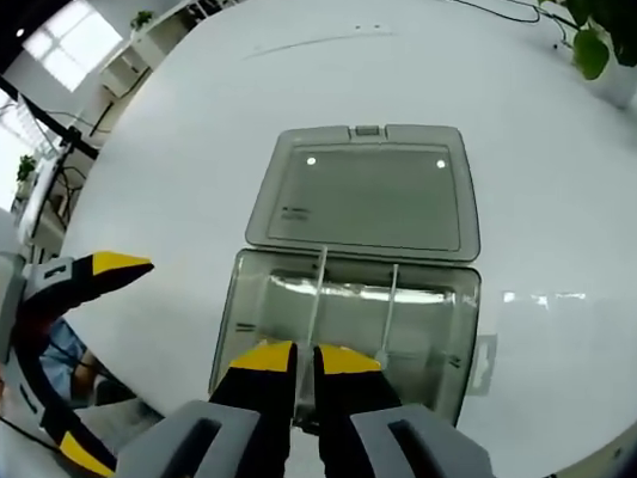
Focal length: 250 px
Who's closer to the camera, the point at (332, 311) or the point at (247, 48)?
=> Between the point at (332, 311) and the point at (247, 48), the lens is nearest to the point at (332, 311).
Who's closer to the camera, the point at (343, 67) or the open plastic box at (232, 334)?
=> Between the point at (343, 67) and the open plastic box at (232, 334), the lens is nearest to the open plastic box at (232, 334).
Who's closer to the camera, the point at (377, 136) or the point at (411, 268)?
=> Between the point at (377, 136) and the point at (411, 268), the lens is nearest to the point at (411, 268).
